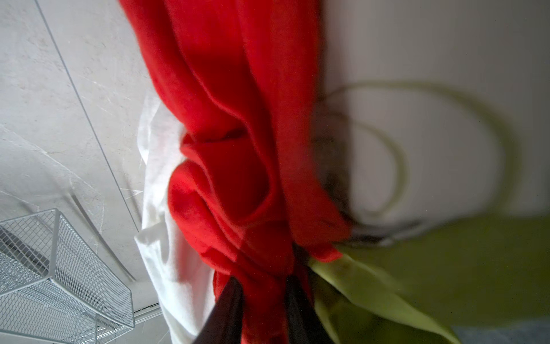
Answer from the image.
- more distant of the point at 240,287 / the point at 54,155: The point at 54,155.
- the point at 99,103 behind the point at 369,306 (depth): 13.6 cm.
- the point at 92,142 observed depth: 26.1 cm.
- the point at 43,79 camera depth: 19.8 cm.
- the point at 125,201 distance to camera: 35.6 cm.
